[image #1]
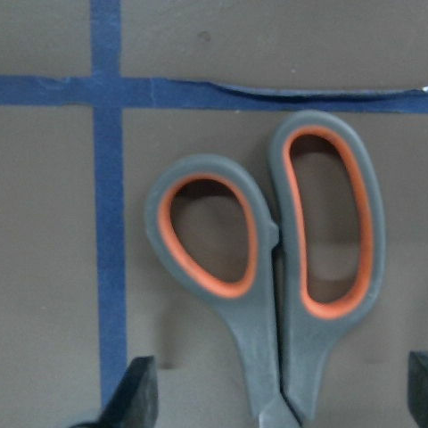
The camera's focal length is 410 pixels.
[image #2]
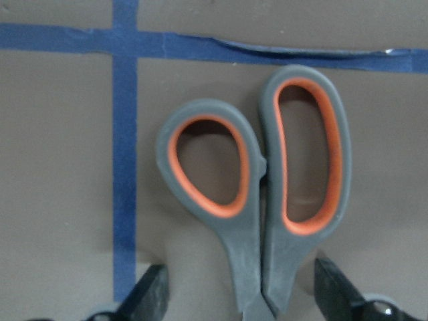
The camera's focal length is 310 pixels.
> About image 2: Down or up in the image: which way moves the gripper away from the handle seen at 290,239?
Down.
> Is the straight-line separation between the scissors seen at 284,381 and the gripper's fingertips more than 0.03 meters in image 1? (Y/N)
N.
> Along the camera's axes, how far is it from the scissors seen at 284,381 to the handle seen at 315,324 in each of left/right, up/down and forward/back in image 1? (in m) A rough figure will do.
Right by 0.01 meters, up by 0.02 meters, back by 0.00 meters.
